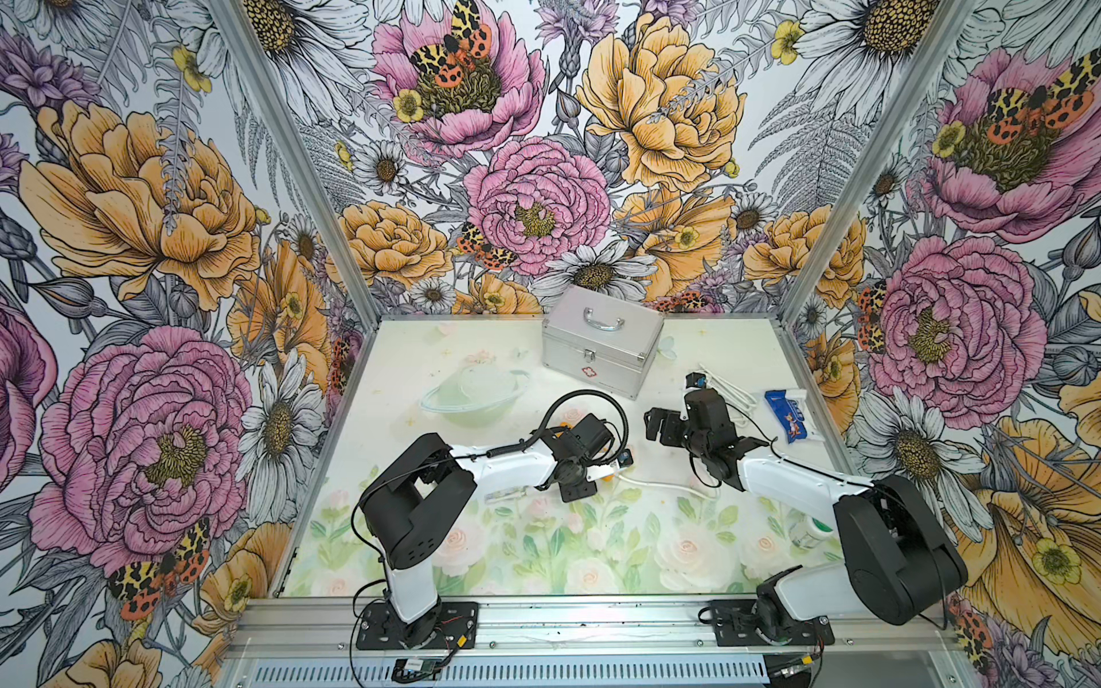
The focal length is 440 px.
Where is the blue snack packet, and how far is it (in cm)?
(789, 413), 100.0 cm
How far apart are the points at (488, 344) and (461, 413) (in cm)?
22.4
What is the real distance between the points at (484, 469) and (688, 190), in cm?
78.5
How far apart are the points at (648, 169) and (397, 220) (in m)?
0.593
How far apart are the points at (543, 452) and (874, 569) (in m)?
0.405
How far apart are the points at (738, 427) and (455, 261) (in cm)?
80.8
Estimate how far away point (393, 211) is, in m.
1.022
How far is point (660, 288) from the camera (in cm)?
120.0
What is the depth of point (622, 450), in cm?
80.2
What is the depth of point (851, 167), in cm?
94.5
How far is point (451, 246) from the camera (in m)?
1.097
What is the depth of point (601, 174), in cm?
95.7
